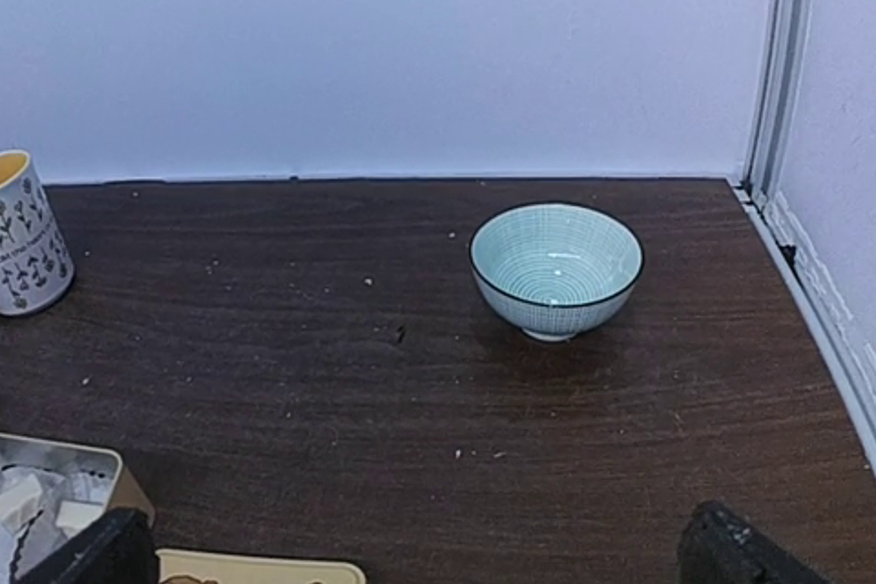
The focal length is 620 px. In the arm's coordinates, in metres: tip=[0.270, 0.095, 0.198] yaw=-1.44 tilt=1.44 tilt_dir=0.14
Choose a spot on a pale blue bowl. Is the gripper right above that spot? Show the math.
Pale blue bowl: pixel (555, 267)
Where the gripper would land: below the image
Error right in the image ≈ 0.089 m
Error up in the image ≈ 0.293 m
Image right, in the arm's axes = (cos(yaw), sin(yaw)) = (cos(-1.44), sin(-1.44)) = (0.130, -0.991)
Image up, in the arm's axes = (-sin(yaw), cos(yaw)) = (0.991, 0.130)
Move = error right × image right + error up × image up = 0.089 × (0.130, -0.991) + 0.293 × (0.991, 0.130) = (0.302, -0.050) m
Goal = tip + move = (0.270, 0.095) + (0.302, -0.050) = (0.572, 0.045) m
Length of the move = √(0.302² + (-0.050)²) = 0.306 m
Lined up (within 0.02 m)? 0.306 ≥ 0.02, so no
